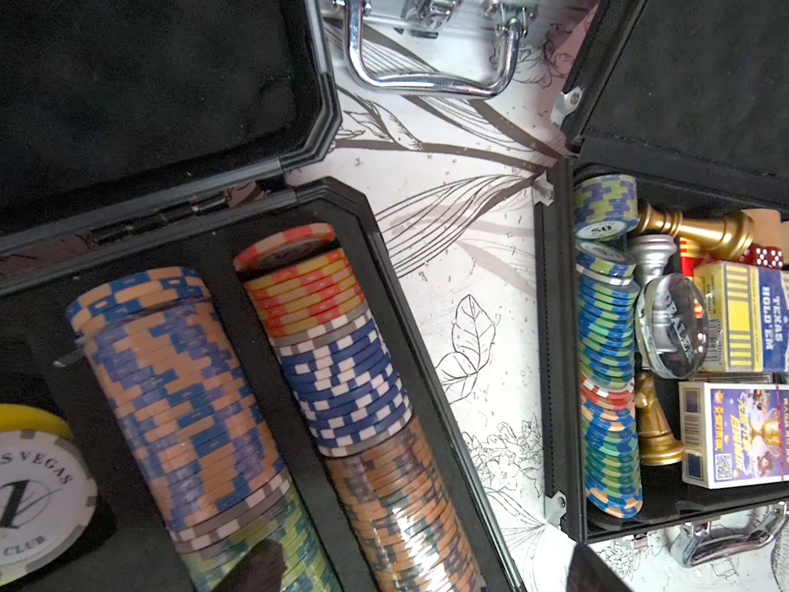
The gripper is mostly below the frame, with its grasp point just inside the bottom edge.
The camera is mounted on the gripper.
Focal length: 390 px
How much do the fingers need to go left or right to get in line with the glossy chrome handle at (x=698, y=547)? Report lengths in inches. Roughly is fine. 8 inches right.
Depth to the glossy chrome handle at (x=698, y=547), please. Report lengths in inches. Roughly is fine. 11 inches.
